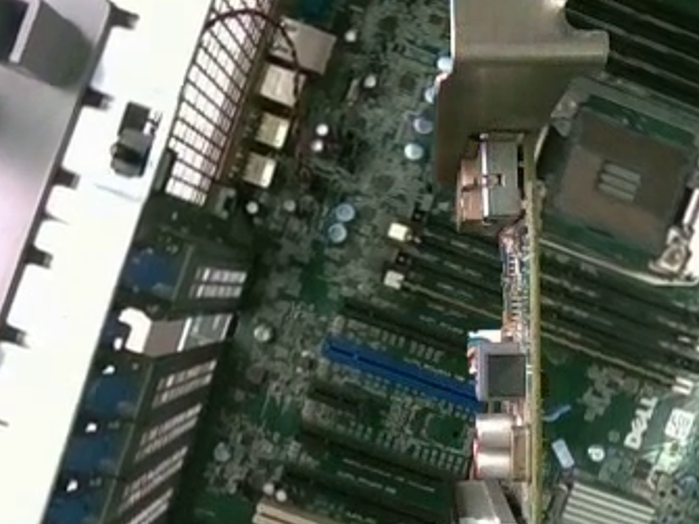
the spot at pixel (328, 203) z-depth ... 38.2 centimeters
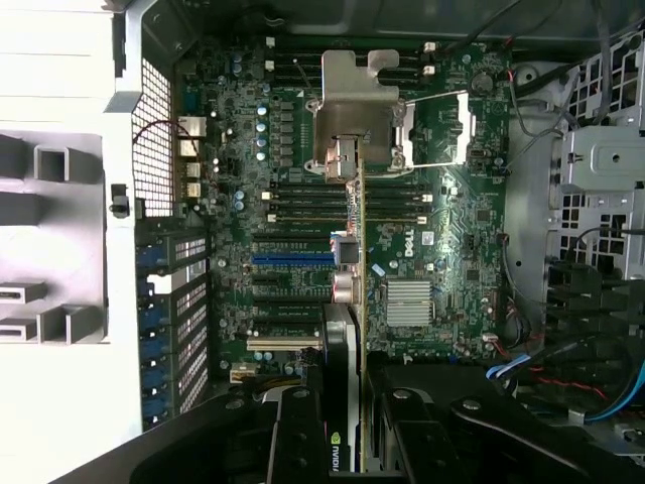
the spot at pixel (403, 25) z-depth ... 34.7 centimeters
